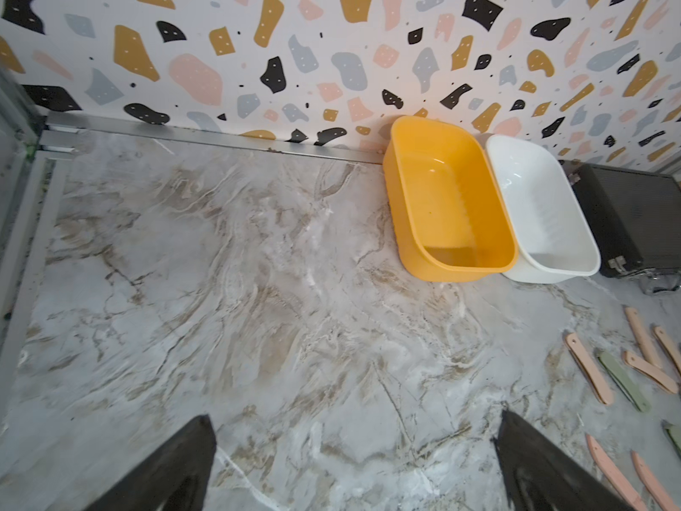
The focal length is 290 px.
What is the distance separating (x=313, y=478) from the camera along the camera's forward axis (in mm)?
265

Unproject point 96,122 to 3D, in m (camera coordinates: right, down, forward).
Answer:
(-0.296, -0.152, 0.372)

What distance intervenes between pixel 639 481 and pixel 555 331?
192 millimetres

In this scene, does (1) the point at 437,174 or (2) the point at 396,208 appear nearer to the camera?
(2) the point at 396,208

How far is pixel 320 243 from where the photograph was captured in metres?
0.38

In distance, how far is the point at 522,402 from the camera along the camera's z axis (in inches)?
13.64

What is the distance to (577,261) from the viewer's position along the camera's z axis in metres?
0.43

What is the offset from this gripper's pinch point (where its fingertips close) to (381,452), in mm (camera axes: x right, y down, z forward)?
(38, 137, 194)

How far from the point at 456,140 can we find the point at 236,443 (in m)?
0.48

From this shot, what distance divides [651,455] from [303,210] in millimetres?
568

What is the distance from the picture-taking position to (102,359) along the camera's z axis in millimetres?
268

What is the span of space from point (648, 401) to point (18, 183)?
0.84 metres

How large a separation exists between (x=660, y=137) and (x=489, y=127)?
1.379 ft

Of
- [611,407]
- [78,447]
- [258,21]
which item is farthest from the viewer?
[611,407]

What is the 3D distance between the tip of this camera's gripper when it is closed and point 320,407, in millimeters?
221

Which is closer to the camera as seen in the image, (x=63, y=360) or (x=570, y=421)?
(x=63, y=360)

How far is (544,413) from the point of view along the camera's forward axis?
347 mm

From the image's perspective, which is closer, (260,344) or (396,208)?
(260,344)

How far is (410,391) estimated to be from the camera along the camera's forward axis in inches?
12.63

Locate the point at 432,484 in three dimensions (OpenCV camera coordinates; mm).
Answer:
(96, 223, 286)

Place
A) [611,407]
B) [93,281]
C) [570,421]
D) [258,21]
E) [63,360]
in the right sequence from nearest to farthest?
[63,360], [93,281], [258,21], [570,421], [611,407]

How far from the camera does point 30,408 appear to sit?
243mm

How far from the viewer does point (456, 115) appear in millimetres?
456

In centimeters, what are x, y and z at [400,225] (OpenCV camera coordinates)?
(8.1, -3.6, 37.9)

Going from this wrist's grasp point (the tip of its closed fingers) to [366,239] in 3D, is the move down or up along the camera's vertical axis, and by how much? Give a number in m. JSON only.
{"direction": "up", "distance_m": 0.074}

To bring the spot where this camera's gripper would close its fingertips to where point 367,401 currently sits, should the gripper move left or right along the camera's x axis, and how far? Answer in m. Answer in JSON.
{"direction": "right", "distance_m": 0.025}

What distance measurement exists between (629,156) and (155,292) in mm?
919
